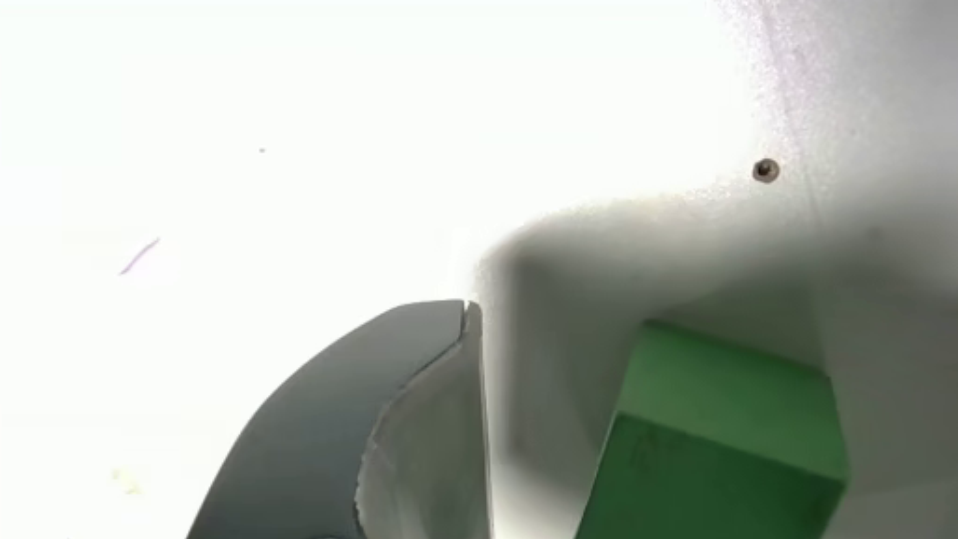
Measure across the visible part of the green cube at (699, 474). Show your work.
Actual span ≈ 3.9 cm
Edges: (605, 445), (829, 515)
Apparent span = √((829 − 605)² + (515 − 445)²) = 235 px
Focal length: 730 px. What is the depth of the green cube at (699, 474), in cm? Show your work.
Depth = focal length × actual span ÷ apparent span = 730 × 3.9 ÷ 235 = 12.1 cm
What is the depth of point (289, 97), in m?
0.159
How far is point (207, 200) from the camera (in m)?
0.178
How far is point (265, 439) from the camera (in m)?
0.089
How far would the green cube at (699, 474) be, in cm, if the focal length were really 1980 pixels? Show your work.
Depth = focal length × actual span ÷ apparent span = 1980 × 3.9 ÷ 235 = 32.9 cm
